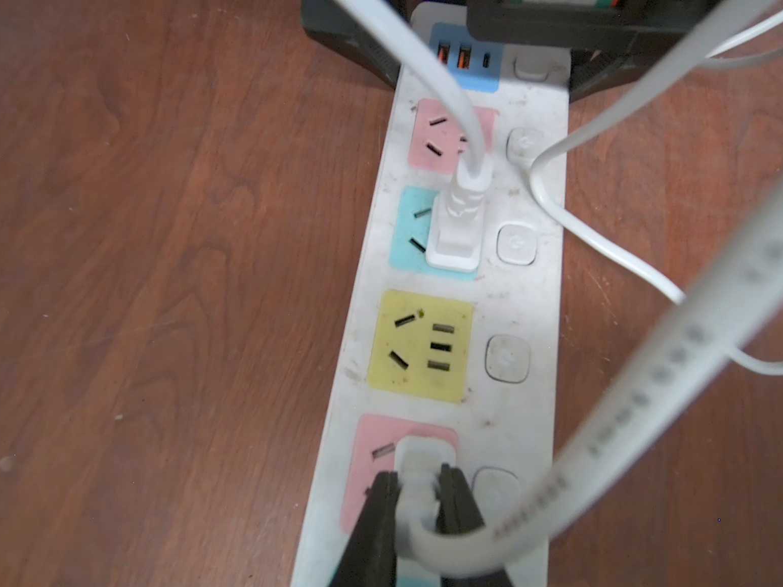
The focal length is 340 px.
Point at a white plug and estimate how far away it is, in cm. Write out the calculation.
Position in the image: (455, 234)
Opposite edges: (433, 206), (484, 214)
Size in pixels = sqrt((484 - 433)^2 + (214 - 206)^2) = 52 px
True size: about 1.9 cm
Depth = focal length * true size / size in pixels = 340 * 1.9 / 52 = 12.4 cm
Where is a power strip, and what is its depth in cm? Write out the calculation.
Position in the image: (449, 350)
Opposite edges: (351, 300), (557, 344)
Size in pixels = sqrt((557 - 351)^2 + (344 - 300)^2) = 211 px
True size: about 7.9 cm
Depth = focal length * true size / size in pixels = 340 * 7.9 / 211 = 12.7 cm
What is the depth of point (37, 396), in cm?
14.3
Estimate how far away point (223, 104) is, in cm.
18.3
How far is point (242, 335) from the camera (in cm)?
15.1
